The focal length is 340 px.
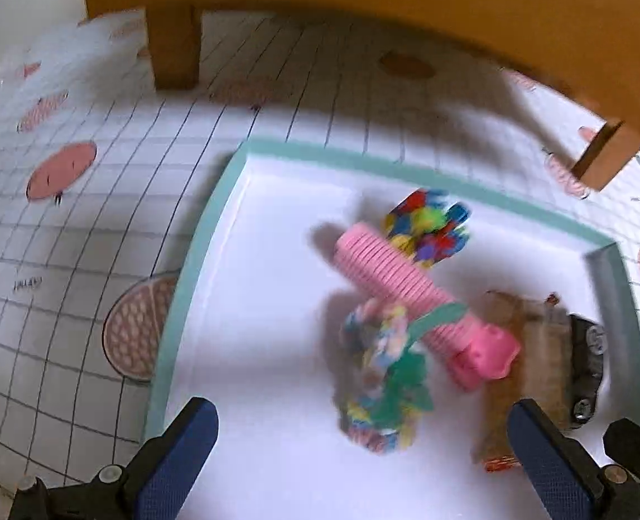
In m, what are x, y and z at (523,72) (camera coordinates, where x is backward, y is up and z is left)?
(-0.200, 0.151, -0.147)

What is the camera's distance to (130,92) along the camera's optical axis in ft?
0.851

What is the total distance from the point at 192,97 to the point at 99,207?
0.123 m

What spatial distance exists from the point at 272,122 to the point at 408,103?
12.3cm

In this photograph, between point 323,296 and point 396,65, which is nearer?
point 323,296

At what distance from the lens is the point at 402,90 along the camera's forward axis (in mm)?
288

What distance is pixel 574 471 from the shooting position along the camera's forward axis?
0.172 ft

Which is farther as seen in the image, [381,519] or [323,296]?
[323,296]

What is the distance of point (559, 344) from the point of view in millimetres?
142

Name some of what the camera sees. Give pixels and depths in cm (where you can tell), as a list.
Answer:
- white tray [273, 477]: 12.7 cm
- orange cabinet [418, 3]

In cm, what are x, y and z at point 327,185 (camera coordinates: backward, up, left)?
(-21.0, 4.6, -0.4)

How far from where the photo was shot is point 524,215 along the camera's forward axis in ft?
0.657

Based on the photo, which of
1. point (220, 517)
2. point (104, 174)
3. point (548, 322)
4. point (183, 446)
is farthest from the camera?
point (104, 174)

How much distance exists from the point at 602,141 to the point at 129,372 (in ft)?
1.304

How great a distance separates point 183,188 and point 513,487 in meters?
0.258

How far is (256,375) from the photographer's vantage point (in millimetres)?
150

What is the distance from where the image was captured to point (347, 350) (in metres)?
0.160

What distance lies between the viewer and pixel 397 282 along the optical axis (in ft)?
0.517
